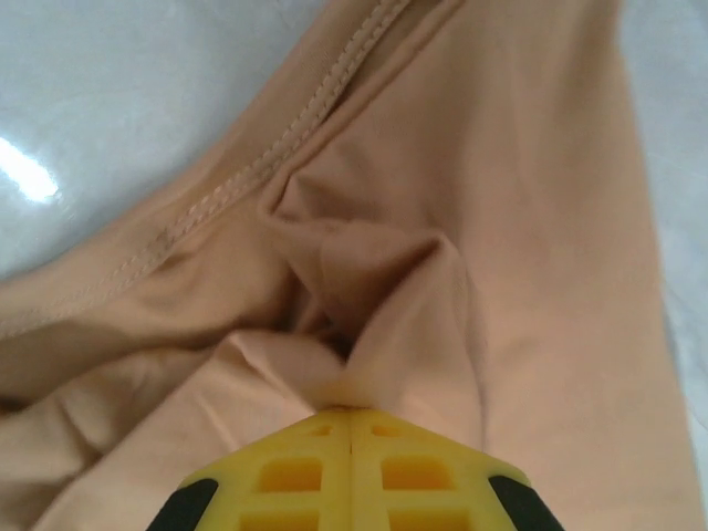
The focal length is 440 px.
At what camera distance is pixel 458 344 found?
0.11 meters

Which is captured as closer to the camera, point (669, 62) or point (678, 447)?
point (669, 62)

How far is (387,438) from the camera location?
0.247ft

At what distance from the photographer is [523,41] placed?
8.9cm

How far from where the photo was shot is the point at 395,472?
71 millimetres

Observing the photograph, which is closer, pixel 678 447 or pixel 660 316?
pixel 660 316

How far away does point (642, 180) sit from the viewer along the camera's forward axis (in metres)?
0.11

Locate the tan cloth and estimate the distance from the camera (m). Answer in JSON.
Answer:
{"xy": [531, 221], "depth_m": 0.107}

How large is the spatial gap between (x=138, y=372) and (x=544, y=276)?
10.7 centimetres

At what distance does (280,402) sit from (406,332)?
0.139 ft

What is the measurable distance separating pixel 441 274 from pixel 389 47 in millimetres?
51

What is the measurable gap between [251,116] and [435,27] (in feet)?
0.14

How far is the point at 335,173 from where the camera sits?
0.09m

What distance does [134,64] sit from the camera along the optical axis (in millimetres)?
84

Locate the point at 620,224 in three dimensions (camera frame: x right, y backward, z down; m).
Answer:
(0.070, -0.110, -0.011)

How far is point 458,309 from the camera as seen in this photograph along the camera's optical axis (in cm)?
11.2

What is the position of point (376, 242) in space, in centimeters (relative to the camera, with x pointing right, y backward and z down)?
(0.7, -9.9, -0.6)

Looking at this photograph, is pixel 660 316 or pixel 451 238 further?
pixel 660 316
